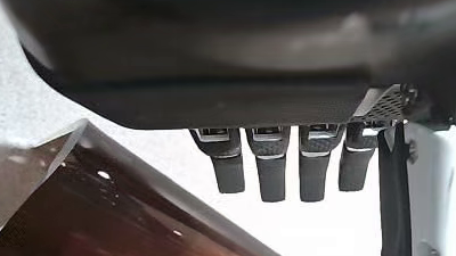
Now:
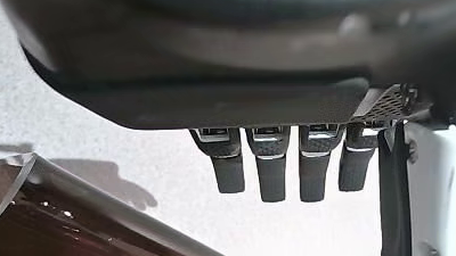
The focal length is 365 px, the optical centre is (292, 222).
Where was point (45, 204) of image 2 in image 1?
[88, 169]
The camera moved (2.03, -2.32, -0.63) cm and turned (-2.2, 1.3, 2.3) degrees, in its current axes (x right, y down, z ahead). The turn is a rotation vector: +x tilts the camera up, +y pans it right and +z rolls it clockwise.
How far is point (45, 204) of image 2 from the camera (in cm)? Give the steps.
Same point in image 1: (88, 169)
Lens distortion: small
Without the rotation = (88, 169) rotated by (2.2, -1.3, -2.3) degrees = (73, 162)
Parallax in y = 162 - 204 = -42 px
Pixels from centre = 162 - 222 = -60 px
Depth = (focal length × move down - pixels from centre × move ahead) / parallax = (365 × (-2.32) - (-60) × (-0.63)) / (-42) = (-846.8 - 37.8) / (-42) = -884.6 / (-42) = 21.1 cm
